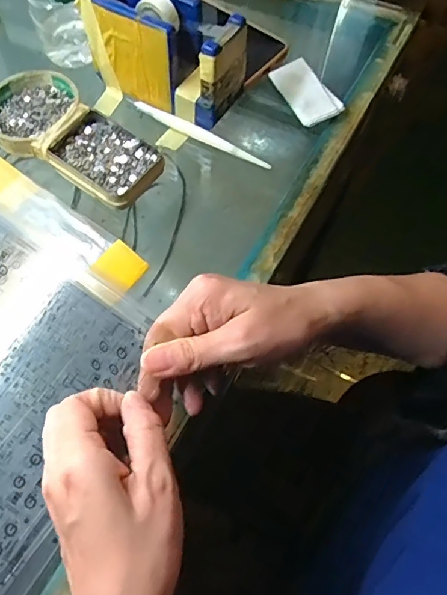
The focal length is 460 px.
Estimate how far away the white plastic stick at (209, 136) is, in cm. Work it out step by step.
Endpoints: (133, 104), (271, 167)
True size: about 12.8 cm
Size in pixels = sqrt((271 - 133)^2 + (167 - 104)^2) = 152 px
Distance = focal length * true size / size in pixels = 460 * 12.8 / 152 = 38.7 cm
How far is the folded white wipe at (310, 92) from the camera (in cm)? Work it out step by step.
Endpoints: (286, 63), (327, 120)
True size: about 6.0 cm
Size in pixels = sqrt((327 - 286)^2 + (120 - 63)^2) = 70 px
Distance = focal length * true size / size in pixels = 460 * 6.0 / 70 = 39.4 cm
